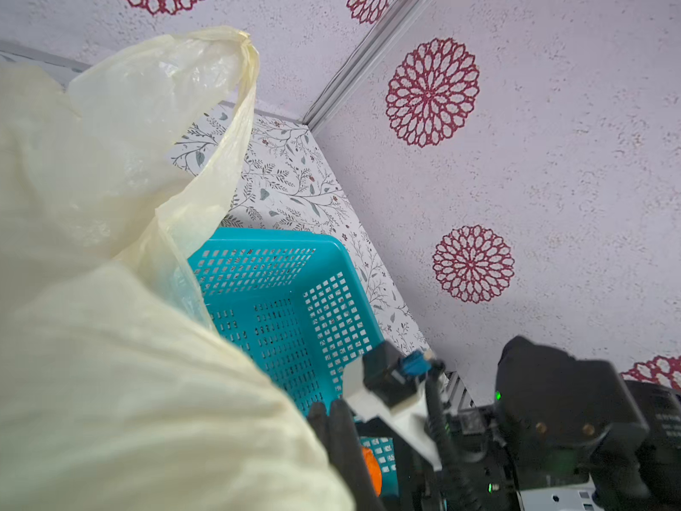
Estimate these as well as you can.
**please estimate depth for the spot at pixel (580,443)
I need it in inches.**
approx. 5.9 inches

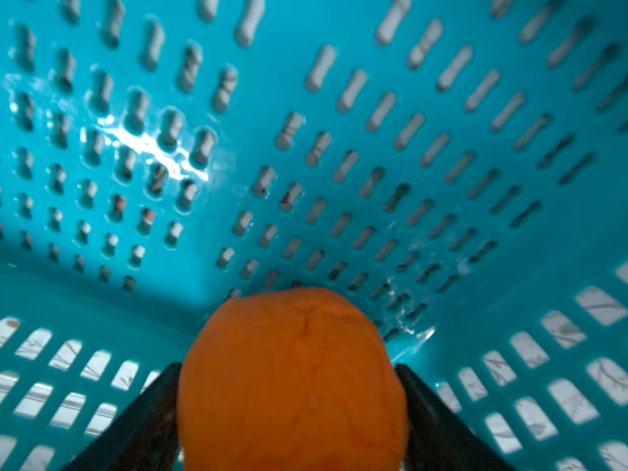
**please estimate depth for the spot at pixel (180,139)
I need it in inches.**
approx. 3.1 inches

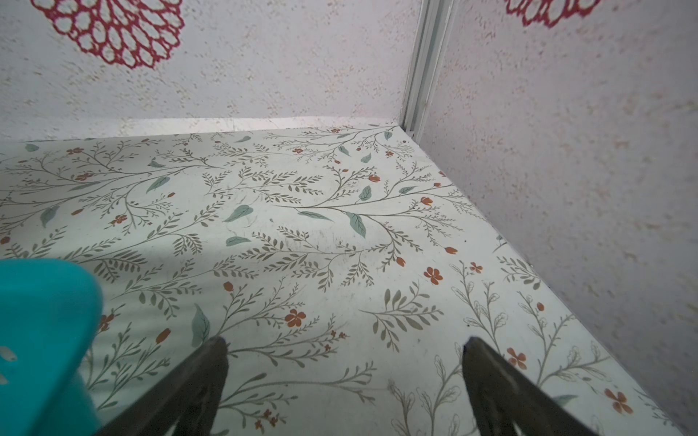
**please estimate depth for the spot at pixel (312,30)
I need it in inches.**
approx. 15.5 inches

